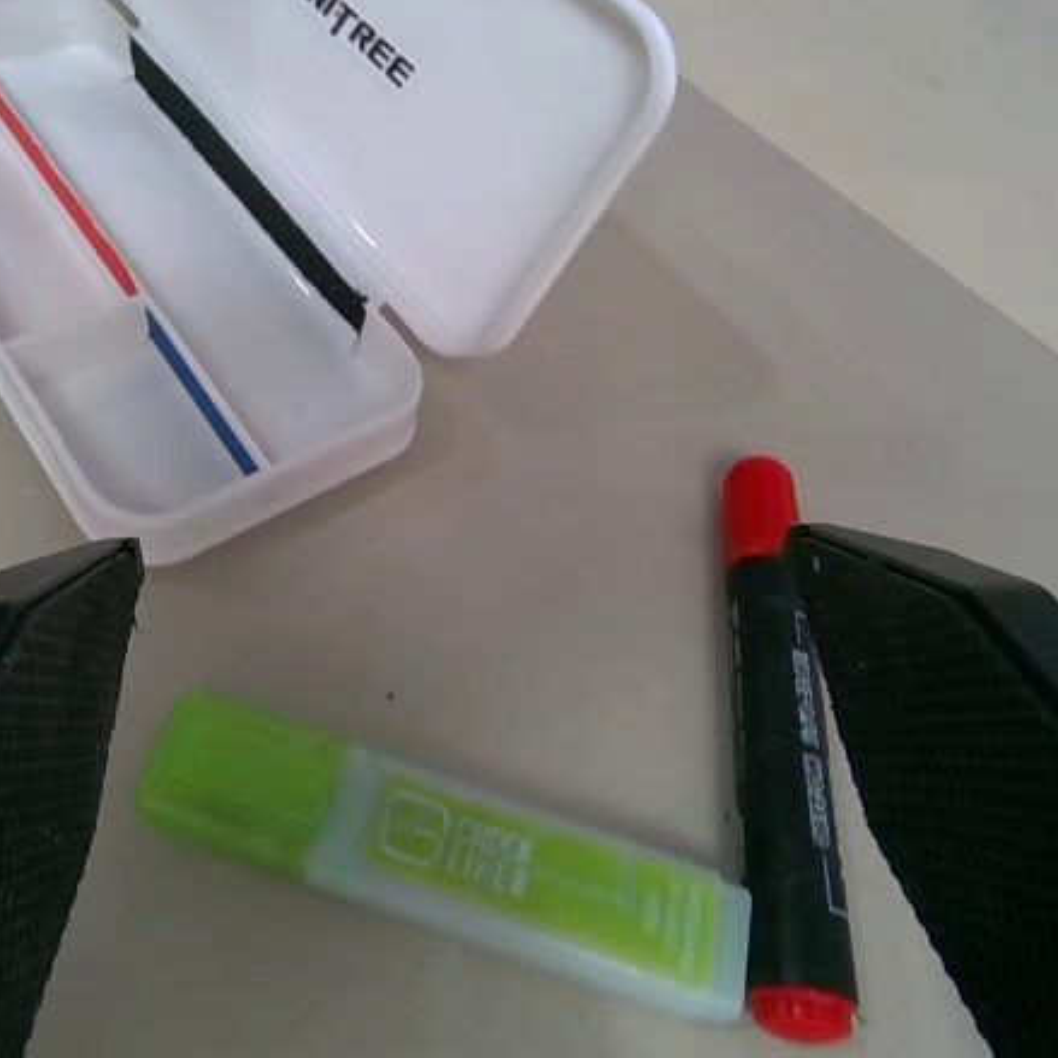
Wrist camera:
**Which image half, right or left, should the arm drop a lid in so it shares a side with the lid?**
left

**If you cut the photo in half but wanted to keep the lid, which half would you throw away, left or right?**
right

